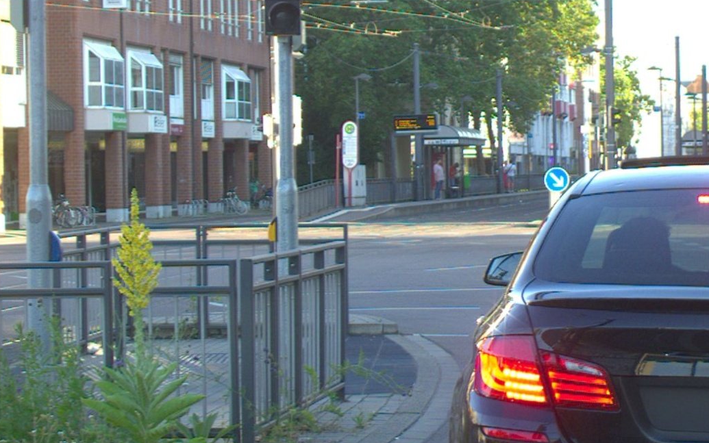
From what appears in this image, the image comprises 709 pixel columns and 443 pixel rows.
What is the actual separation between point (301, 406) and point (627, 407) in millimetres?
5704

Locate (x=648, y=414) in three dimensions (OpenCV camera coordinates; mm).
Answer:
(842, 550, 6729)

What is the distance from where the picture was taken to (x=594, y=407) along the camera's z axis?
22.1 ft

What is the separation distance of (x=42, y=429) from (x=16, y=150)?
206 ft

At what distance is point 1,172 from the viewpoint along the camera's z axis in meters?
69.0

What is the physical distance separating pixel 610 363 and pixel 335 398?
5896mm

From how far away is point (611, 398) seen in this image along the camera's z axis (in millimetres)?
6757

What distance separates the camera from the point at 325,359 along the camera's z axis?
12.8 meters

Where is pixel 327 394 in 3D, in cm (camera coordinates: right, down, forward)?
(-14, 93, 1273)

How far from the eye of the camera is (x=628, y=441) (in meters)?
6.67

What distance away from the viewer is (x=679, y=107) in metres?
79.1

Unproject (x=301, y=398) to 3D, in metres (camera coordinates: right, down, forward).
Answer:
(-0.28, 0.91, 12.22)

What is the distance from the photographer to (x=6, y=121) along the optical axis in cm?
6937

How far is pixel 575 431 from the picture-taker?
669 cm

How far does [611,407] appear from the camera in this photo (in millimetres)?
6708
